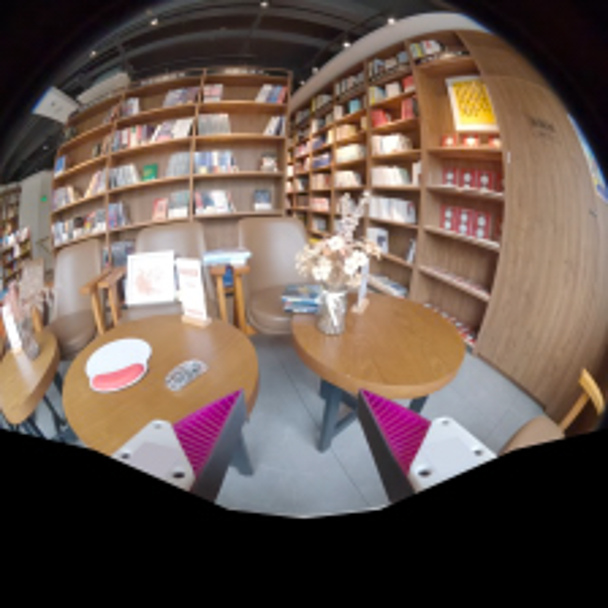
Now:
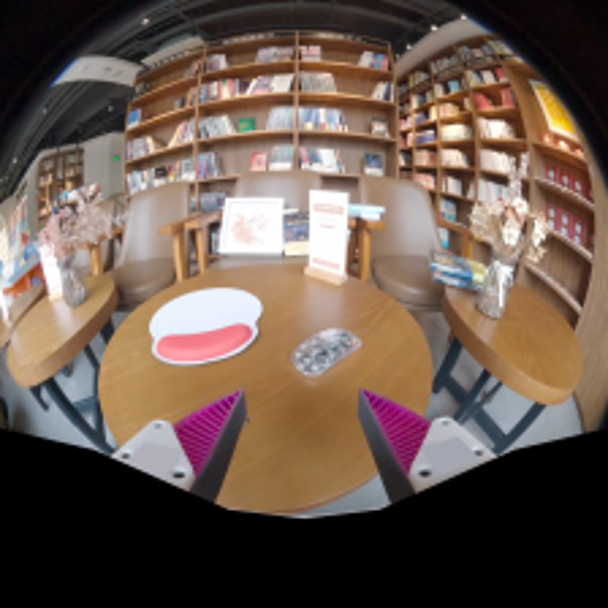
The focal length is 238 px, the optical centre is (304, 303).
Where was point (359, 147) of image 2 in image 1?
[250, 184]
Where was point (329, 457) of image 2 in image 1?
hidden
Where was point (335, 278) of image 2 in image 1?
[201, 322]
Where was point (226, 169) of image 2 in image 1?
[133, 217]
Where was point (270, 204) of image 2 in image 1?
[163, 258]
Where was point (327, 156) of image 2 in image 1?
[218, 197]
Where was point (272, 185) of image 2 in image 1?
[165, 239]
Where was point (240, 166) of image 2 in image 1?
[144, 214]
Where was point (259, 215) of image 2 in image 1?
[155, 268]
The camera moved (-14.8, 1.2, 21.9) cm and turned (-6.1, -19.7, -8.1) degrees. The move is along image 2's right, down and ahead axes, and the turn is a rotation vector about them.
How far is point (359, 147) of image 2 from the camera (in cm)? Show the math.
Same point in image 1: (250, 184)
Lens distortion: too large to triangulate
Depth by eye: about 188.8 cm
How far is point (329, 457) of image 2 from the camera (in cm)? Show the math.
Same point in image 1: hidden, so can't triangulate
Depth by eye: about 21.5 cm
